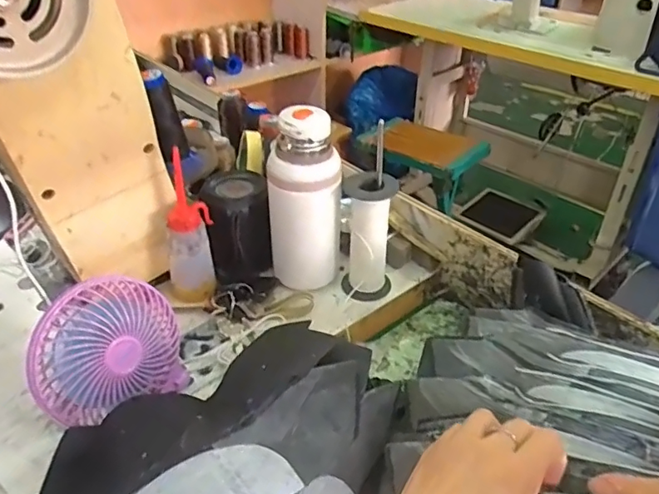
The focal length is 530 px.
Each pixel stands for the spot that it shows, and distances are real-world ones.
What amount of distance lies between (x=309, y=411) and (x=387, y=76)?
6.641ft

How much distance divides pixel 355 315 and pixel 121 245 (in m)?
0.269

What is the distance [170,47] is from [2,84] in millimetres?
1664

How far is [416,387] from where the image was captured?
1.588ft

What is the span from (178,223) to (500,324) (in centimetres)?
35.0

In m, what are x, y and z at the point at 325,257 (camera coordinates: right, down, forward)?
(-0.004, 0.012, 0.613)

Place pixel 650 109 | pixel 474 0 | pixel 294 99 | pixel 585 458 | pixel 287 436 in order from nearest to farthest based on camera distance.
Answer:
pixel 585 458 → pixel 287 436 → pixel 650 109 → pixel 474 0 → pixel 294 99

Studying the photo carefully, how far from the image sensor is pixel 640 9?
1384mm

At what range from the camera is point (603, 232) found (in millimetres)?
1685

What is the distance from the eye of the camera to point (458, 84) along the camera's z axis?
2.166 meters

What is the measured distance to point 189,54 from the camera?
188.7 centimetres

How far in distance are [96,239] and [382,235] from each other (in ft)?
1.004

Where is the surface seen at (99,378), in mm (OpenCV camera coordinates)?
(-195, 112, 447)

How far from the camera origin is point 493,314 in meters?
0.537

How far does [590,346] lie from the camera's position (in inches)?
17.23

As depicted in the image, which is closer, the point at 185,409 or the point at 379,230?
the point at 185,409

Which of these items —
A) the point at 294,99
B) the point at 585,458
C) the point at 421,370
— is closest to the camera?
the point at 585,458

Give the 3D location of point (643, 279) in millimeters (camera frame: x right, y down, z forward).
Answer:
(876, 89, 1468)

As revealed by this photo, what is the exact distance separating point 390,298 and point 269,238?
0.533ft

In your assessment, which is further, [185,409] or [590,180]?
[590,180]

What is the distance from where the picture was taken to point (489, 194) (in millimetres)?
2193

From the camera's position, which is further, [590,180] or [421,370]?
[590,180]

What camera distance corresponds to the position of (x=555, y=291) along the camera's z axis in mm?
499
